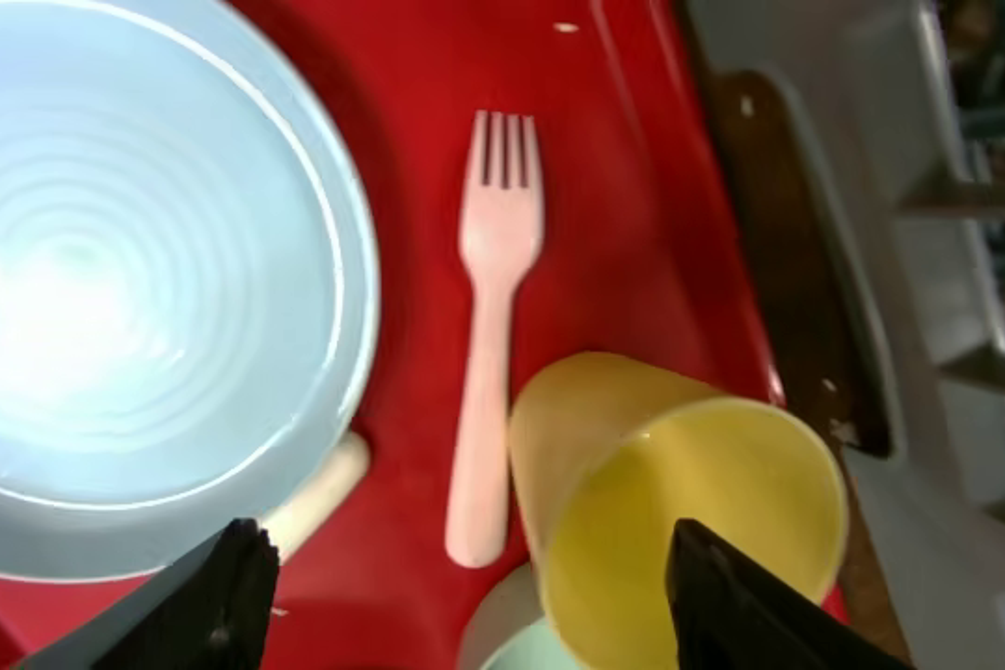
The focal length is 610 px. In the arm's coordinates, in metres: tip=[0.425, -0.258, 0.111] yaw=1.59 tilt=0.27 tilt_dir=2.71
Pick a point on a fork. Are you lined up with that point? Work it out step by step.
Fork: pixel (501, 224)
Where the gripper would land: (429, 365)
Gap right in the image ≈ 0.022 m
Gap up in the image ≈ 0.048 m
Image right, in the arm's axes = (cos(yaw), sin(yaw)) = (cos(1.59), sin(1.59)) = (-0.019, 1.000)
Image up, in the arm's axes = (-sin(yaw), cos(yaw)) = (-1.000, -0.019)
Move = gap right · image right + gap up · image up = 0.022 · (-0.019, 1.000) + 0.048 · (-1.000, -0.019) = (-0.048, 0.021) m
Target = tip + move = (0.425, -0.258) + (-0.048, 0.021) = (0.377, -0.237) m
Length of the move = √((-0.048)² + 0.021²) = 0.052 m
Lined up (within 0.02 m)? 0.052 ≥ 0.02, so no
